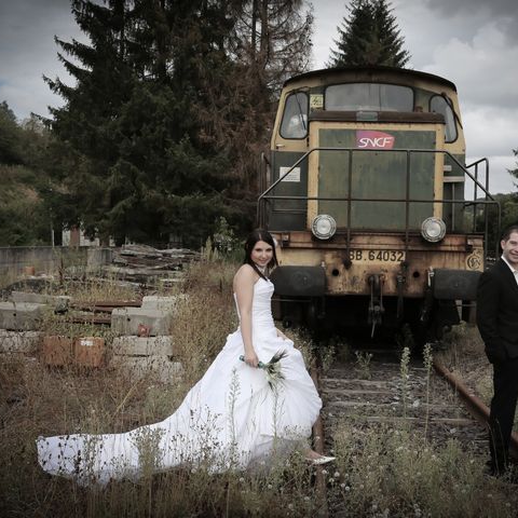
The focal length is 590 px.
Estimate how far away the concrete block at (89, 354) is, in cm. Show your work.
Edge pixels: (73, 351), (105, 351)
Physical span ≈ 29.3 cm
Span in pixels = 105 − 73 = 32 px
Depth = focal length × physical span / span in pixels = 590 × 29.3 / 32 = 540.2 cm
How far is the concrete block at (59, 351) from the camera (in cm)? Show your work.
Edge pixels: (40, 351), (73, 351)
Physical span ≈ 30.7 cm
Span in pixels = 73 − 40 = 33 px
Depth = focal length × physical span / span in pixels = 590 × 30.7 / 33 = 548.9 cm
